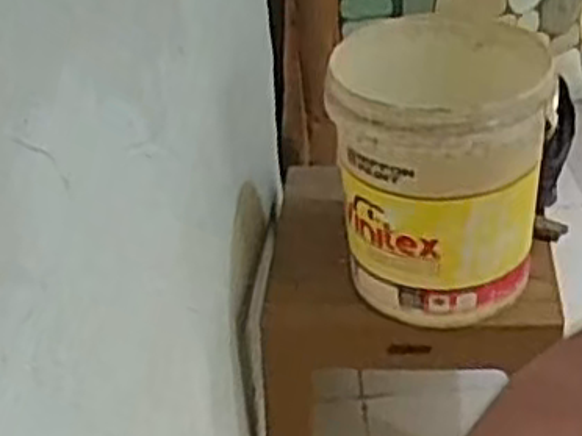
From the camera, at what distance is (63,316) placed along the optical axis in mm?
831

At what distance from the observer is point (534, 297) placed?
4.985 ft

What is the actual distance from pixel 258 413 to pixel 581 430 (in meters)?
1.39

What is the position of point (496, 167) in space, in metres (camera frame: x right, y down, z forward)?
(0.263, -0.064, 1.302)

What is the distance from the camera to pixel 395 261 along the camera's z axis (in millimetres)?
1421

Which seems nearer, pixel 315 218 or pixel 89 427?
pixel 89 427

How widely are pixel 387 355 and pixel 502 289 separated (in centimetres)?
21.1

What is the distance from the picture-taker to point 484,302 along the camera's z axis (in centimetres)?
147.4

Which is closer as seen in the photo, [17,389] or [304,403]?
[17,389]

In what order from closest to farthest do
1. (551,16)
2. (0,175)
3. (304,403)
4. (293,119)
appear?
(0,175) → (304,403) → (293,119) → (551,16)

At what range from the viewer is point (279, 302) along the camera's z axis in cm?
152.8

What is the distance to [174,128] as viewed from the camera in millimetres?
1148

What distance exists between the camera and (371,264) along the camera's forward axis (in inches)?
57.38

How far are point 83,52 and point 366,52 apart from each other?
2.194 ft

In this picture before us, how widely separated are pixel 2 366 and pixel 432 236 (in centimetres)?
75.8

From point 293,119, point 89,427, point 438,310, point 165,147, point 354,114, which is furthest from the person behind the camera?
point 293,119

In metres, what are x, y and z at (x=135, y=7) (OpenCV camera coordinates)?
(-0.155, -0.210, 1.016)

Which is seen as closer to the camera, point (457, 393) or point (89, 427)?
point (89, 427)

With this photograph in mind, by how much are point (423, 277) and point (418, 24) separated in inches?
13.92

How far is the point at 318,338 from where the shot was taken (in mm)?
1551

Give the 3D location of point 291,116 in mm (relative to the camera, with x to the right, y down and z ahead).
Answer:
(1, -188, 1888)

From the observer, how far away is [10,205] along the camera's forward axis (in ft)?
2.44

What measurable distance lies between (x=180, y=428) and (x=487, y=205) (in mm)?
489
